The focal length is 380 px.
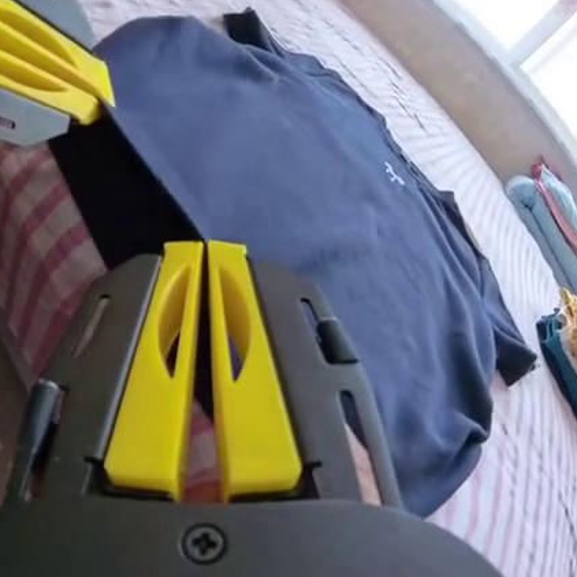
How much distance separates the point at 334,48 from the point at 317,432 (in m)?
1.004

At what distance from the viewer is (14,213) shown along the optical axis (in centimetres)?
22.5

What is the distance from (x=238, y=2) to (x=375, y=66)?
0.596 m

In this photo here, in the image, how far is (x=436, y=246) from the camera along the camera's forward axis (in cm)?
49.7

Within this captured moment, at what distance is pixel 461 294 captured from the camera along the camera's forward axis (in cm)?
46.6

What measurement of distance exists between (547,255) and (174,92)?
61.12 inches

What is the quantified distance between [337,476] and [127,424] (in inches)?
1.52

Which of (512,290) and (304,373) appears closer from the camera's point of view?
(304,373)

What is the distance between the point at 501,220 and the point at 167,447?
1.191m

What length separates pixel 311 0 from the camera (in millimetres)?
1115

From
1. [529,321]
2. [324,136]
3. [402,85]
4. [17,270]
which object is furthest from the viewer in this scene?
[402,85]

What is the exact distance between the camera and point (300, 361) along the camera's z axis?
8.3 centimetres

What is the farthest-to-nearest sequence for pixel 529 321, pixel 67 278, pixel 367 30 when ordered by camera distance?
pixel 367 30 > pixel 529 321 > pixel 67 278

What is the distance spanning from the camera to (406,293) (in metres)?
0.365

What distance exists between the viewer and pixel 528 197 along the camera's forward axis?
1.354 meters

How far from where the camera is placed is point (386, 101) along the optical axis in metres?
0.840

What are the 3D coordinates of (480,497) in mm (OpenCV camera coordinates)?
(170, 176, 290)

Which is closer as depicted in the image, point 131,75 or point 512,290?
point 131,75

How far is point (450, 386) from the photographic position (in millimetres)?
326

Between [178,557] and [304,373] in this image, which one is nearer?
[178,557]

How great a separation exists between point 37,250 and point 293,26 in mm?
775

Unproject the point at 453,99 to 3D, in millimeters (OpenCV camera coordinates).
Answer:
(847, -890, 1698)

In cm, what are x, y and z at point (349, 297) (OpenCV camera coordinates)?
(4.4, 0.6, 28.1)
